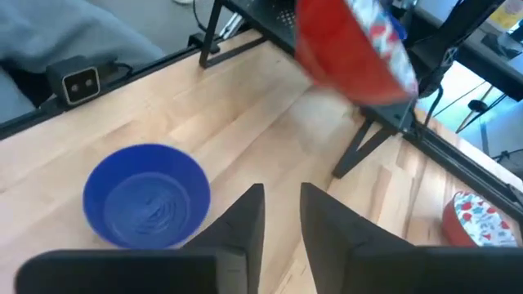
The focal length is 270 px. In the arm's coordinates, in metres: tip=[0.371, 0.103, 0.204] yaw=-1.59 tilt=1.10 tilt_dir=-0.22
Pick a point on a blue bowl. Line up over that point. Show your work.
Blue bowl: pixel (148, 190)
Going straight down, the gripper lands: below the image
Offset right in the image ~ -0.067 m
Offset up in the image ~ 0.108 m
Image right, in the arm's axes = (cos(yaw), sin(yaw)) = (cos(-1.59), sin(-1.59)) = (-0.019, -1.000)
Image up, in the arm's axes = (-sin(yaw), cos(yaw)) = (1.000, -0.019)
Move = offset right * image right + offset up * image up = -0.067 * (-0.019, -1.000) + 0.108 * (1.000, -0.019) = (0.109, 0.065) m
Goal = tip + move = (0.371, 0.103) + (0.109, 0.065) = (0.480, 0.168) m
Distance to move = sqrt(0.109**2 + 0.065**2) = 0.127 m
Lined up to begin with (within 0.02 m)? 0.127 >= 0.02, so no
